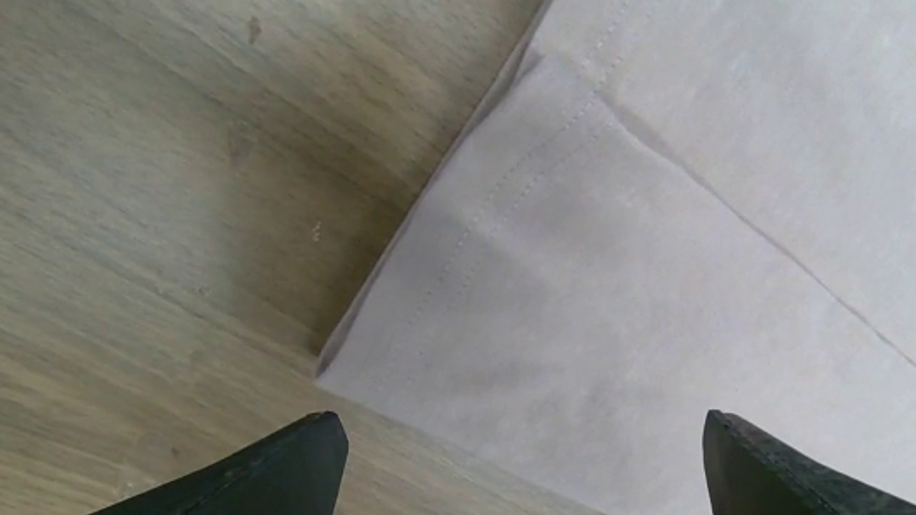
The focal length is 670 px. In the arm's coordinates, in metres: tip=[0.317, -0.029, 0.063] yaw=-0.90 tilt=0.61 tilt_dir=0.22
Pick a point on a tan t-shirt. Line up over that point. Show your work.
Tan t-shirt: pixel (765, 242)
Spot straight below the gripper: (477, 353)
Offset right in the picture ≈ 0.093 m
Offset up in the picture ≈ 0.027 m
Picture right, in the arm's axes = (cos(yaw), sin(yaw)) = (cos(-0.90), sin(-0.90)) = (0.622, -0.783)
Picture up, in the arm's axes = (-sin(yaw), cos(yaw)) = (0.783, 0.622)
Move = offset right · picture right + offset up · picture up = 0.093 · (0.622, -0.783) + 0.027 · (0.783, 0.622) = (0.079, -0.056) m
New position = tip + move = (0.317, -0.029) + (0.079, -0.056) = (0.396, -0.085) m
Distance to move = √(0.079² + (-0.056)²) = 0.097 m
Lined up before the move (within 0.02 m)? 0.097 ≥ 0.02, so no
